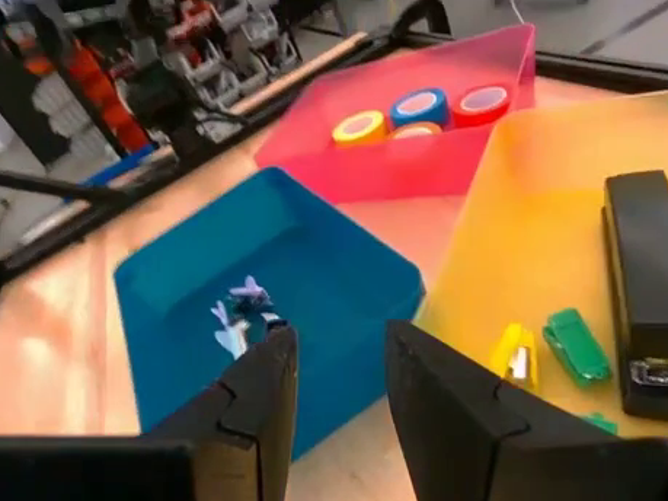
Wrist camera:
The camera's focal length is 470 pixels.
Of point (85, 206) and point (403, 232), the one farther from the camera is point (85, 206).
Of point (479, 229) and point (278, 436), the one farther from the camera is point (479, 229).
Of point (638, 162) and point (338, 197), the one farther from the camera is point (338, 197).
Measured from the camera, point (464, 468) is 6.7 centimeters away.
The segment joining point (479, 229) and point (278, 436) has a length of 27.1 centimeters.
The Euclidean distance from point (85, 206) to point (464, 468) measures 79.3 centimeters.
